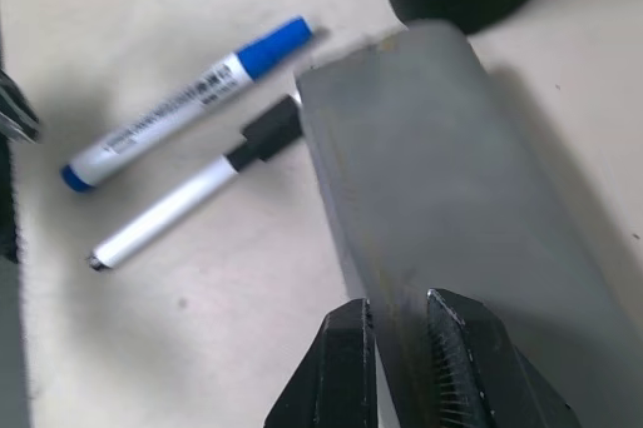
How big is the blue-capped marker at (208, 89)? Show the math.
True span ≈ 12.9 cm
Edges: (67, 183), (307, 25)
Apparent span = √((307 − 67)² + (183 − 25)²) = 287 px
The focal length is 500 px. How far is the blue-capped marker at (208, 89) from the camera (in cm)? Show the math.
Distance from the camera = focal length × true span ÷ apparent span = 500 × 12.9 ÷ 287 = 22.5 cm
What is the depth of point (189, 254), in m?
0.197
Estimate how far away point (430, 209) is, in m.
0.115
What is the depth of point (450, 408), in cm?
8.0
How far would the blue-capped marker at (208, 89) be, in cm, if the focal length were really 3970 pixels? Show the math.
Distance from the camera = focal length × true span ÷ apparent span = 3970 × 12.9 ÷ 287 = 178.4 cm
